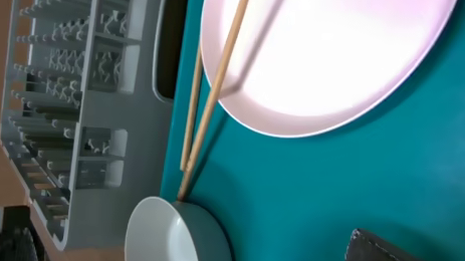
Move the jaws to point at the white plate at column 351, row 5: how far each way, in centimeters? No need to be exact. Just the number. Positive means right and down.
Answer: [10, -6]
Looking at the image, how far left or right of the fingertips is the chopstick at column 235, row 27, in centimeters? No need to be exact. Just the number. Count right as positive.
Answer: 3
how do i move the hand so it points straight at the bowl at column 177, row 247, left/right and up/down
[centimeters] No need to be exact. Just the number. Count right and down as positive.
Answer: [-1, 18]
Which way, up or down in the wrist camera picture, should the jaws move so they point straight at the chopstick at column 235, row 27?
Answer: up
how far is the bowl at column 177, row 247 in front of gripper along the direction its pointing
[centimeters] No need to be exact. Just the number.
Answer: 17
how much further forward from the gripper tips to the chopstick at column 235, row 27
[centimeters] No need to be exact. Just the number.
Answer: 17
